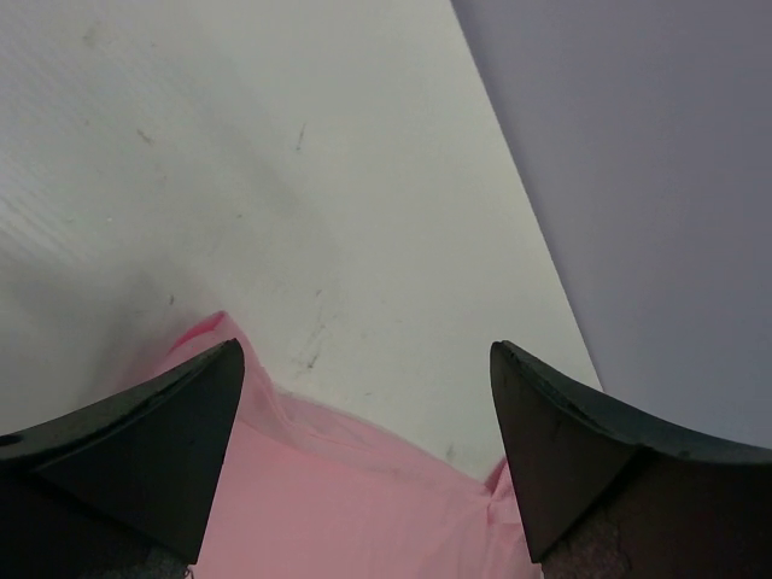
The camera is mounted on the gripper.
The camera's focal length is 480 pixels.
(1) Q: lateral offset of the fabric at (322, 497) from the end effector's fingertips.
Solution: left: 3.4 cm
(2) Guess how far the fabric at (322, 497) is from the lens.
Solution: approximately 30.6 cm
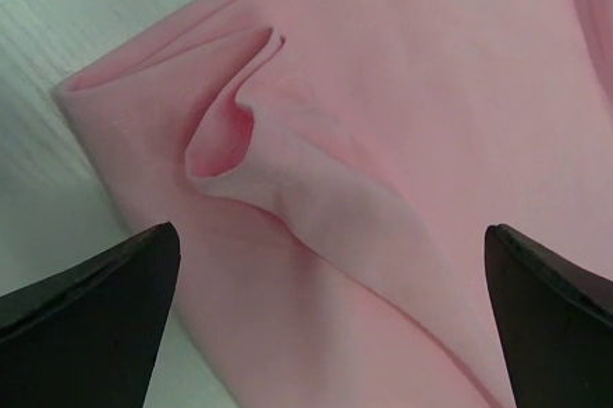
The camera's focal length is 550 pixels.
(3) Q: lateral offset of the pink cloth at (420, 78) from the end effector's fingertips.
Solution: right: 3.4 cm
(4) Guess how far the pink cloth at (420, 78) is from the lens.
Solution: approximately 24.4 cm
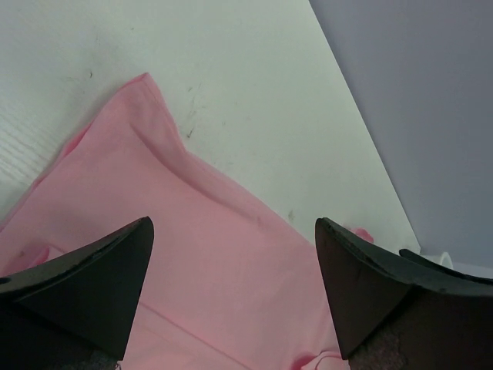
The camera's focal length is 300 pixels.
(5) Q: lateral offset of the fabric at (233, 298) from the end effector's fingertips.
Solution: left: 0.8 cm
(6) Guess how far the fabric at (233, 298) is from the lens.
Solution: approximately 34.4 cm
